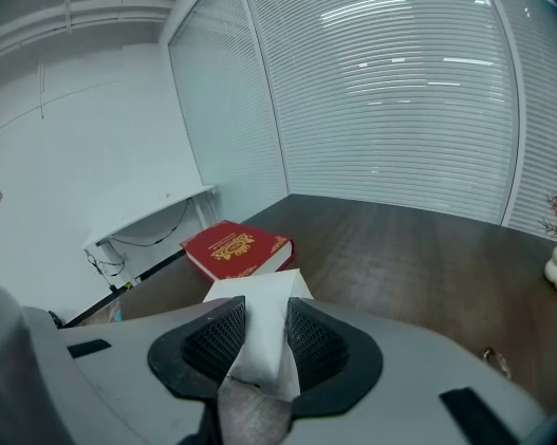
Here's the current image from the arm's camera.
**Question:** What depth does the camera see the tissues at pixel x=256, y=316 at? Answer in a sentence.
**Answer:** Its depth is about 10.6 centimetres.

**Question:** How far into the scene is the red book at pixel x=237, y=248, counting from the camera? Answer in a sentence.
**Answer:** It's roughly 34.6 centimetres from the lens.

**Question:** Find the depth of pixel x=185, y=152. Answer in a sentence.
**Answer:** Its depth is about 136.2 centimetres.

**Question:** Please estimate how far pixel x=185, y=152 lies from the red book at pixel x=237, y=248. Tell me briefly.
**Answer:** Roughly 151.5 centimetres.

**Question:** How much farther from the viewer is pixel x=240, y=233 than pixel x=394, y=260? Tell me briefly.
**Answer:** Just about 11.3 centimetres.

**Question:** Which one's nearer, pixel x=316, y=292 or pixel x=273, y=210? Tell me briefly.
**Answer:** Closer: pixel x=316, y=292

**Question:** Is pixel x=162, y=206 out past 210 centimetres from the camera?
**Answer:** No

